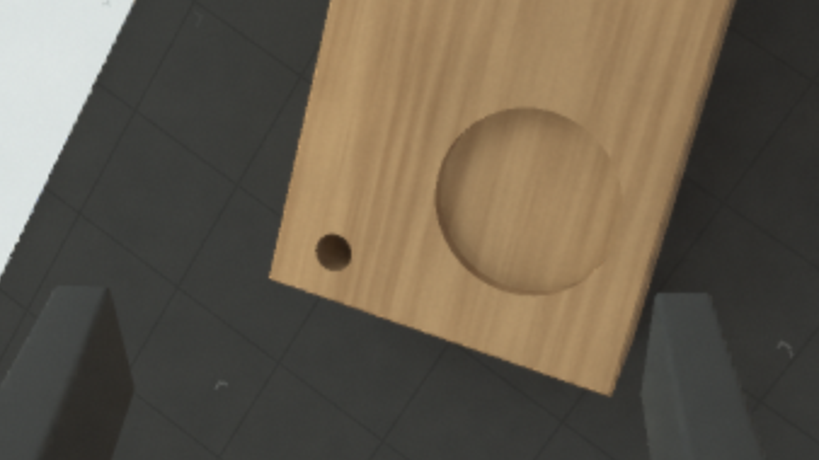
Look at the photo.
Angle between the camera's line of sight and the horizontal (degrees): 68
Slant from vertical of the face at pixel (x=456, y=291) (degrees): 90
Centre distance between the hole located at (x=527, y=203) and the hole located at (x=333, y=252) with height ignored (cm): 3
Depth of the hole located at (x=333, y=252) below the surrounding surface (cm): 1
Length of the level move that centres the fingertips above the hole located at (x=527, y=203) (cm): 1
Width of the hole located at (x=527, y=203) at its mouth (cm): 3
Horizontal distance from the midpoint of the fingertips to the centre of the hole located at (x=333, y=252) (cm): 3
